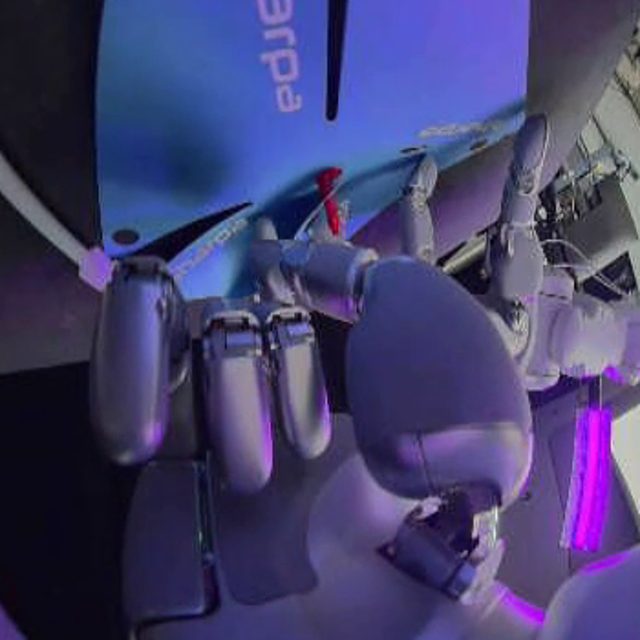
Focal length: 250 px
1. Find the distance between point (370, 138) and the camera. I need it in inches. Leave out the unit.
4.6
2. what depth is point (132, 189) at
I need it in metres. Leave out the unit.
0.080
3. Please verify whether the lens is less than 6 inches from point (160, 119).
yep
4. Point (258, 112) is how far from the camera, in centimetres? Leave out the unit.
7.8
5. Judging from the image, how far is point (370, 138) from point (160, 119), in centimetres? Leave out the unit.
10.3
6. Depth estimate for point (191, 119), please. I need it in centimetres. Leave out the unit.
6.8
